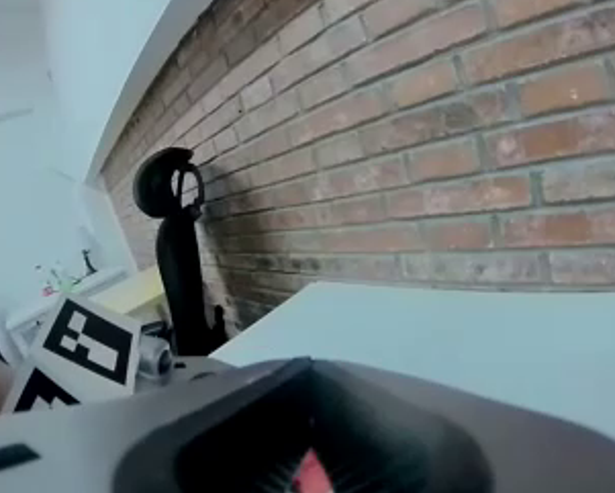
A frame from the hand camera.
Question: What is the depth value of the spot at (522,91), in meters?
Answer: Around 0.296 m

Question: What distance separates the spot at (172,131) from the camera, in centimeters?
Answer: Around 94.9 cm

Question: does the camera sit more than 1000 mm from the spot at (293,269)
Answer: No

